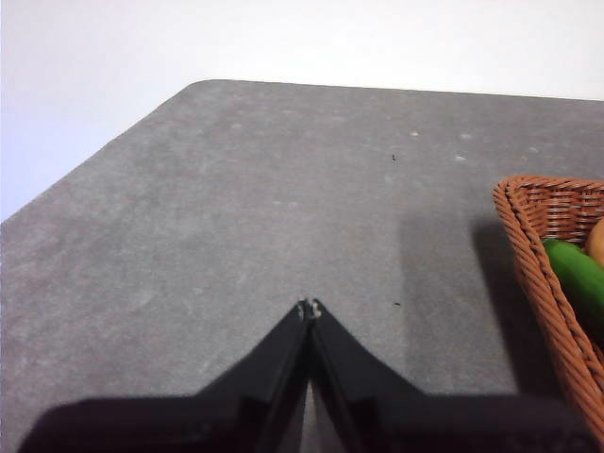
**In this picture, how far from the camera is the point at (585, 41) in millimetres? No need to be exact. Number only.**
645

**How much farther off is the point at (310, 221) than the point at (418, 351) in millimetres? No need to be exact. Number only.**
118

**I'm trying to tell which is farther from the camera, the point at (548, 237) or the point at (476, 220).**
point at (476, 220)

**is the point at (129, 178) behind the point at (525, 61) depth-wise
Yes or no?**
No

